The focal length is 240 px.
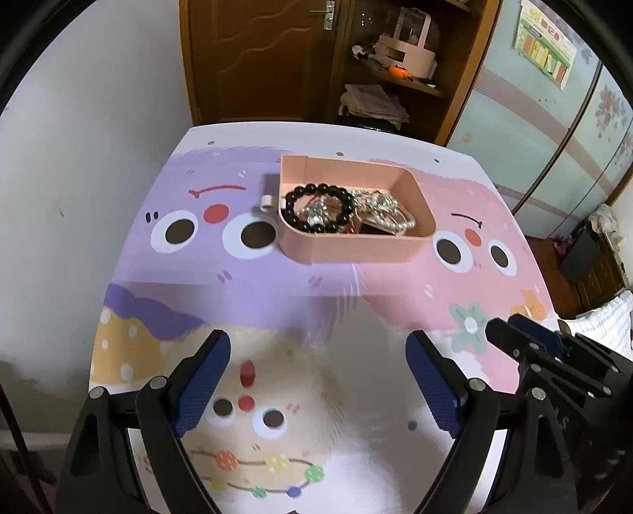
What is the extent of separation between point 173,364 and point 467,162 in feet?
2.12

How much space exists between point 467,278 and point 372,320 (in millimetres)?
155

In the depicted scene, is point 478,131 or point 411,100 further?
point 411,100

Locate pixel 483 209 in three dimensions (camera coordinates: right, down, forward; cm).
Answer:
(30.9, -10.8, 36.0)

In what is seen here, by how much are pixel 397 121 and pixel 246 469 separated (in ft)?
4.29

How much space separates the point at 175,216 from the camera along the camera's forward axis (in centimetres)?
27.4

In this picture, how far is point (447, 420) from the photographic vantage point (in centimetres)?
6.5

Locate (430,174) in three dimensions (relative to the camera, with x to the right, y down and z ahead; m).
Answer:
(0.209, -0.169, 0.383)

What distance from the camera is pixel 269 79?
1079 mm

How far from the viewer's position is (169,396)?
0.210 ft

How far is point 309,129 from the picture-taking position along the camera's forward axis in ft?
1.34

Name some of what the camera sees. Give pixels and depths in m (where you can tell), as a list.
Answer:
- pink tray [356,247]: 0.239 m
- black bead bracelet [319,212]
- cartoon table mat [237,285]: 0.237 m

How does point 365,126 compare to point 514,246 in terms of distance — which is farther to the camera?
point 365,126

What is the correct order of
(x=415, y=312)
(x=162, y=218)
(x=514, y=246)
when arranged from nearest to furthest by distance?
(x=415, y=312), (x=162, y=218), (x=514, y=246)

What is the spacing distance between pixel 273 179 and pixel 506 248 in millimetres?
392

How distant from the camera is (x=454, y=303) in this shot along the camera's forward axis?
9.96 inches

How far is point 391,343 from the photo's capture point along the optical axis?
0.22 m

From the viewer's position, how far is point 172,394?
0.07m
